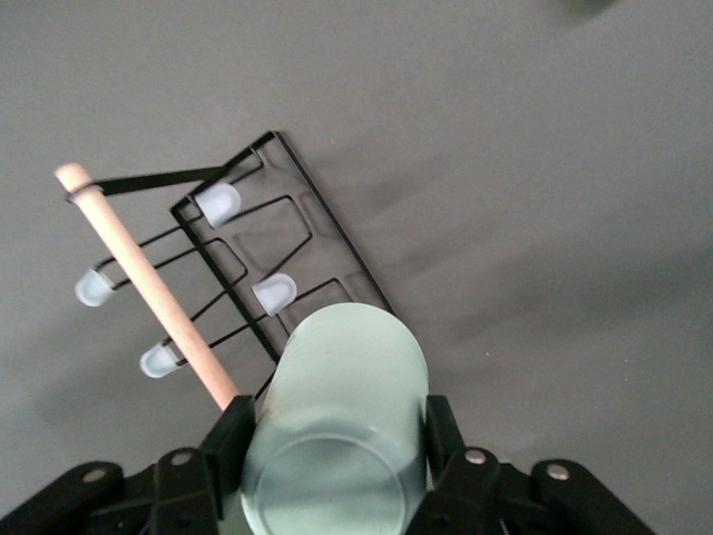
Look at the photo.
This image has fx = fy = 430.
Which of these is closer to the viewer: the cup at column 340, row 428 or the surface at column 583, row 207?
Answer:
The cup at column 340, row 428.
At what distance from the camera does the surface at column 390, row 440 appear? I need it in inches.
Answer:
4.9 in.
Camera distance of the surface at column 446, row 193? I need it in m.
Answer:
0.380 m.
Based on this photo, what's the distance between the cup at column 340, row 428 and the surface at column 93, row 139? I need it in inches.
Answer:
16.8 in.
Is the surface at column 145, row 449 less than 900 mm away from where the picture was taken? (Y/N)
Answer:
Y.
